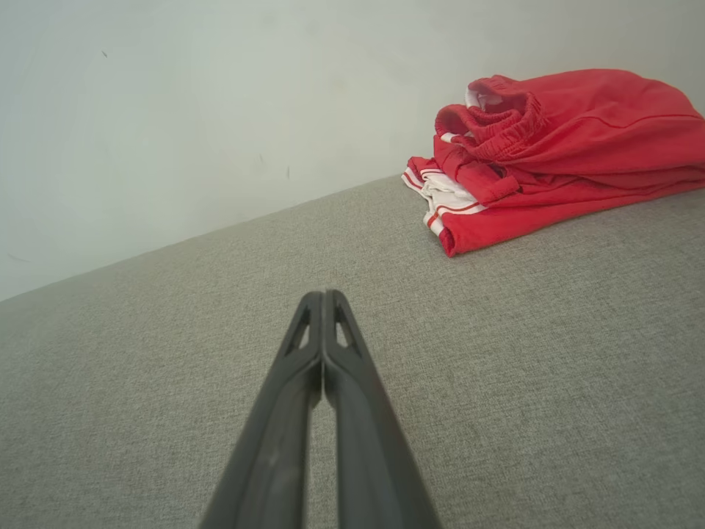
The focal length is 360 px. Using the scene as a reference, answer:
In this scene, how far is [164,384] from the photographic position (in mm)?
232

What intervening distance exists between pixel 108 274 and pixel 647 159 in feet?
1.721

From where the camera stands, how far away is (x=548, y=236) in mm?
248

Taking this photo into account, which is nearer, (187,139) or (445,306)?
(445,306)

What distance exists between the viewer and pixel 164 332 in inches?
10.81

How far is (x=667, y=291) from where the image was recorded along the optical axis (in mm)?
192

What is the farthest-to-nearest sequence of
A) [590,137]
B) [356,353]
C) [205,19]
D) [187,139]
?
[187,139], [205,19], [590,137], [356,353]

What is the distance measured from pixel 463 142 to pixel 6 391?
0.421 metres

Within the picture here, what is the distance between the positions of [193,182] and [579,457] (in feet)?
1.901

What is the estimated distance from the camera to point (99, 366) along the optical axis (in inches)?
10.35

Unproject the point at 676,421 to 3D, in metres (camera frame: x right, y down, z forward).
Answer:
(0.130, 0.063, 0.146)

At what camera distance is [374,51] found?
0.482 meters

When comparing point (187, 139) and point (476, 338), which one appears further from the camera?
point (187, 139)

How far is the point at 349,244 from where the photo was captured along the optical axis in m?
0.308

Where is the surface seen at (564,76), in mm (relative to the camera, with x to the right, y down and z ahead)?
(172, -153, 297)

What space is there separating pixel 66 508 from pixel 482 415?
0.745 ft

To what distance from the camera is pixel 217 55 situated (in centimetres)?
47.1

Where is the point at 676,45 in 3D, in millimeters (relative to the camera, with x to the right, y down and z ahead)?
(445, -300, 492)

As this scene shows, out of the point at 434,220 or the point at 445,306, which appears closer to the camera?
the point at 445,306

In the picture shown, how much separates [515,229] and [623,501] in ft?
0.530

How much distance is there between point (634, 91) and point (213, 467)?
368 millimetres

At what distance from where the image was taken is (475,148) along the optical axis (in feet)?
0.879

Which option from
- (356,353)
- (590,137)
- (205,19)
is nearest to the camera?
(356,353)
